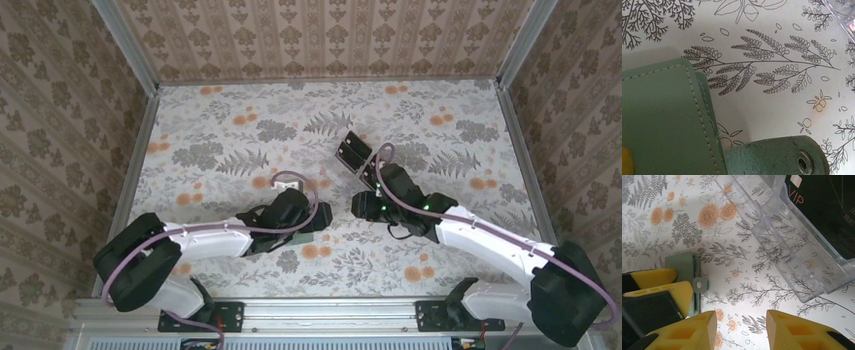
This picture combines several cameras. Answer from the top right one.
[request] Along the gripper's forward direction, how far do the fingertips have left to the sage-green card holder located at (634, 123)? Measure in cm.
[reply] 0.8
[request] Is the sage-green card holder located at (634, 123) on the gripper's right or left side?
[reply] left
